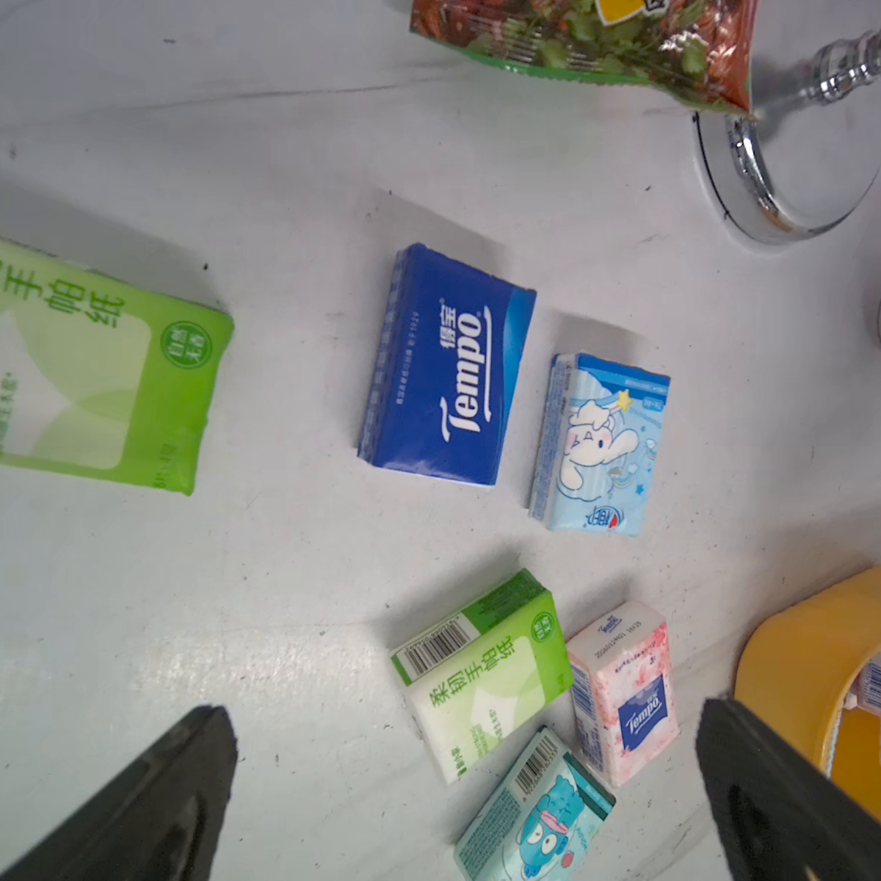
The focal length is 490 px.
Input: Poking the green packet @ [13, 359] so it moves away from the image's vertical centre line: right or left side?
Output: right
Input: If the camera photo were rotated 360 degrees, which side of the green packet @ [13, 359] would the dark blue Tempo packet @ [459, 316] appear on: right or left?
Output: right
